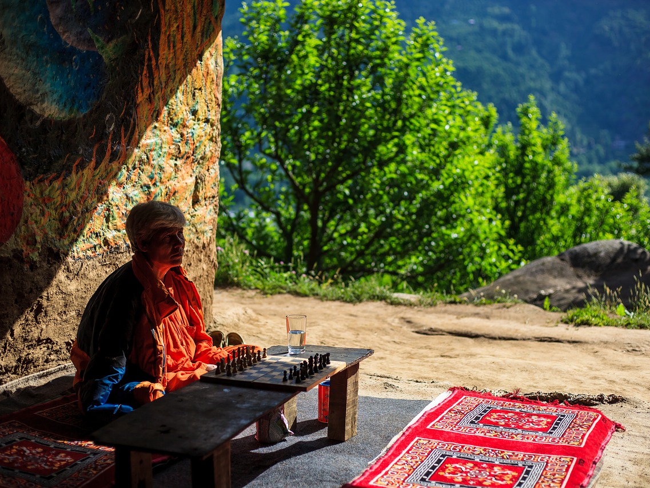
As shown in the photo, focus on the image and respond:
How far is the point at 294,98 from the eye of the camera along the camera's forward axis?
439 inches

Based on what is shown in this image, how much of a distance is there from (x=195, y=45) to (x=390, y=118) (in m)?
5.83

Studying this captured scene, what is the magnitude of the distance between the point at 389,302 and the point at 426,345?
204cm

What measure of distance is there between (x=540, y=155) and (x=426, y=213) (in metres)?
8.08

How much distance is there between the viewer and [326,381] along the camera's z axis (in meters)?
4.07

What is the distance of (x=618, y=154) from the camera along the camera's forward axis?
64570 mm

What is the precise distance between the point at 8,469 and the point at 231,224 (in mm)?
9548

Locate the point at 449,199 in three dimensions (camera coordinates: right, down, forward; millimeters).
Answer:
(2125, -754, 11479)

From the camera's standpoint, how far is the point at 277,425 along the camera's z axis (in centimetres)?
370

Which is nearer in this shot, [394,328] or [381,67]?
[394,328]

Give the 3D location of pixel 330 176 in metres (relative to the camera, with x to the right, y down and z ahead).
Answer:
(0.10, -1.15, 11.44)

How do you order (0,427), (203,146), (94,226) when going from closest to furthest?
(0,427)
(94,226)
(203,146)

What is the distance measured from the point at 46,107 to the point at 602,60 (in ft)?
268

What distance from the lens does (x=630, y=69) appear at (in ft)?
234

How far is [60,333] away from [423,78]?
26.3 ft

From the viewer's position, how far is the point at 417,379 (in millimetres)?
5257

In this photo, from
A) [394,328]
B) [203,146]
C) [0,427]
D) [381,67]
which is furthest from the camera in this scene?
[381,67]

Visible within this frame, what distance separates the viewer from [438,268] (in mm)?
12143

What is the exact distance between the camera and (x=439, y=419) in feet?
13.3

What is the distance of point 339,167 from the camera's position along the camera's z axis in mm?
11389

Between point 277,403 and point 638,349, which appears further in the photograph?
point 638,349

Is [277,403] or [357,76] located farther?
[357,76]

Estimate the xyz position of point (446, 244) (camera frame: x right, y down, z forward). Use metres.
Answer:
(2.16, 0.01, 11.86)
